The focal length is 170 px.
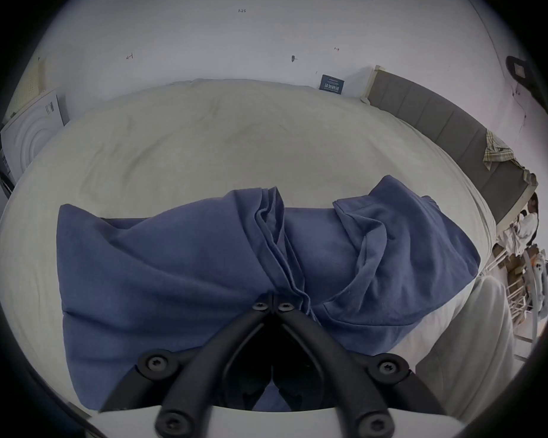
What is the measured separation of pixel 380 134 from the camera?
15.84 inches

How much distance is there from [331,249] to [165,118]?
383mm

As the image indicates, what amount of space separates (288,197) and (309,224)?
0.134 ft

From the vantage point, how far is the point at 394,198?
156 millimetres

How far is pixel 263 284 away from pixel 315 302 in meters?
0.043

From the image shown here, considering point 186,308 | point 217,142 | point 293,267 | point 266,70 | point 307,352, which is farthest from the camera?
point 266,70

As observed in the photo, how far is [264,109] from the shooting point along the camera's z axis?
33.5cm

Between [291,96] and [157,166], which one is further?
[291,96]

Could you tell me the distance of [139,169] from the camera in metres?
0.165

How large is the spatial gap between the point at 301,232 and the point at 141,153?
0.246 m

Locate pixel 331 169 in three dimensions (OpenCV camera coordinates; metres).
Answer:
(0.082, -0.072, 0.227)

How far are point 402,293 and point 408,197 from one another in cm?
10.0

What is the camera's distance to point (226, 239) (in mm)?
118

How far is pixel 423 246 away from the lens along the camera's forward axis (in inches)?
4.84

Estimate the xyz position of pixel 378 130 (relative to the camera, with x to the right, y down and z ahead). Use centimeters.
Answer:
(33.1, -28.2, 42.2)

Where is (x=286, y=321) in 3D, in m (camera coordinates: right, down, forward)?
(0.006, 0.050, 0.073)

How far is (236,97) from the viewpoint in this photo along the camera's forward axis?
37.9cm

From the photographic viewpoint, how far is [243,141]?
0.230m

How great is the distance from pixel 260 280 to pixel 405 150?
0.541 metres

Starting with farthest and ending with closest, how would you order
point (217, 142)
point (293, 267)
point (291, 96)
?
point (291, 96), point (217, 142), point (293, 267)

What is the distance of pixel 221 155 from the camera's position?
20.1 cm

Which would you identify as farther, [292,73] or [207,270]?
[292,73]
